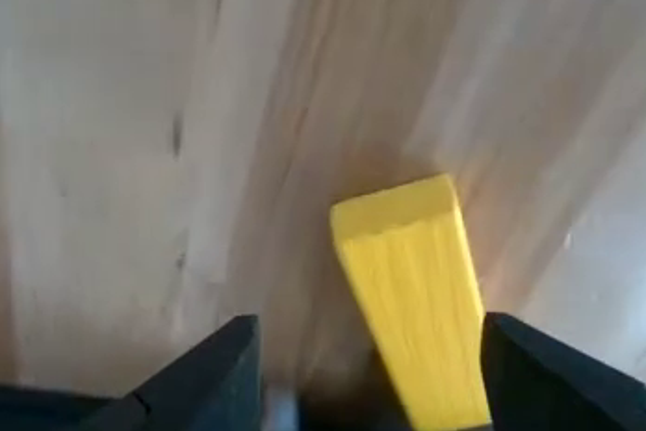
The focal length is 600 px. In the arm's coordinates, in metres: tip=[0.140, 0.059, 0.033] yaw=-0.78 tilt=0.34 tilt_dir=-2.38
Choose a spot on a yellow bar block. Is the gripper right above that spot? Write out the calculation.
Yellow bar block: pixel (416, 301)
Where the gripper would land: (367, 206)
Gap right in the picture ≈ 0.013 m
Gap up in the picture ≈ -0.026 m
Picture right, in the arm's axes = (cos(yaw), sin(yaw)) = (cos(-0.78), sin(-0.78)) = (0.711, -0.703)
Picture up, in the arm's axes = (-sin(yaw), cos(yaw)) = (0.703, 0.711)
Move = gap right * picture right + gap up * picture up = 0.013 * (0.711, -0.703) + (-0.026) * (0.703, 0.711) = (-0.009, -0.028) m
Target = tip + move = (0.140, 0.059) + (-0.009, -0.028) = (0.131, 0.031) m
Distance to move = sqrt((-0.009)^2 + (-0.028)^2) = 0.029 m
Lined up (within 0.02 m)? 0.029 >= 0.02, so no
